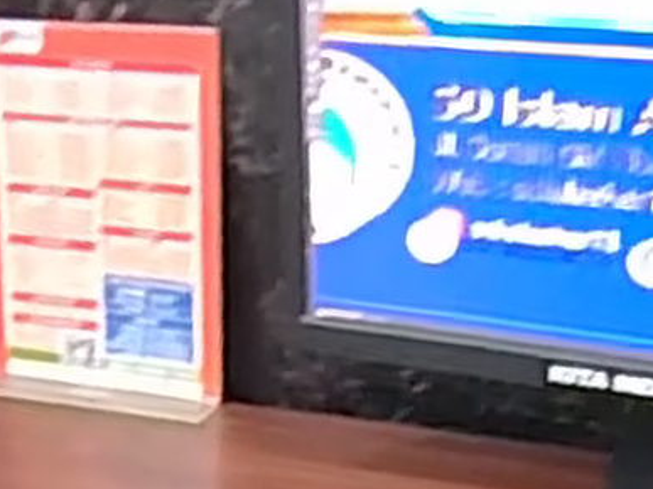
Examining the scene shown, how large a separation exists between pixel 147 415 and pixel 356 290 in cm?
19.6

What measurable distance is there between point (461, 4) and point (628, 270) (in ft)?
0.440

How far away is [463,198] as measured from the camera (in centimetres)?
60.2

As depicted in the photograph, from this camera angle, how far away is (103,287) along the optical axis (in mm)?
776

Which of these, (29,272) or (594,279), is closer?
(594,279)

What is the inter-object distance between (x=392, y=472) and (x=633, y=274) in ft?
0.634

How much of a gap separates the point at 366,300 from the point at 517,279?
7.3cm

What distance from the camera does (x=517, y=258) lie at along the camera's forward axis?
60.5 centimetres

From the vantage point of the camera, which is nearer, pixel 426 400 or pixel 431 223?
pixel 431 223

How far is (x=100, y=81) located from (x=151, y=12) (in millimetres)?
48

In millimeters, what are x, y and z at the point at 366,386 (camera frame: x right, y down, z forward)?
(23, 83, 783)

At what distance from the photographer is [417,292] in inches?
24.59

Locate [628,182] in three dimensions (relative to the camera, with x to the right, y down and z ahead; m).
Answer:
(0.127, -0.026, 0.574)

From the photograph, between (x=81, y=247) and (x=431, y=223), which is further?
(x=81, y=247)

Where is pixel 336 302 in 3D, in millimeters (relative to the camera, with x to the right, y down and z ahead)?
(5, 28, 643)

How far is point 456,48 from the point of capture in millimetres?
584

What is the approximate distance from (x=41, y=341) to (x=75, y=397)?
0.039 meters

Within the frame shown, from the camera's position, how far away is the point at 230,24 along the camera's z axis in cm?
72.1

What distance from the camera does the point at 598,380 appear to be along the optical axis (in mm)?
606

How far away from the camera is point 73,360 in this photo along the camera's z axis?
79.4 centimetres

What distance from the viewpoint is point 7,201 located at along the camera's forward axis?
0.781 m
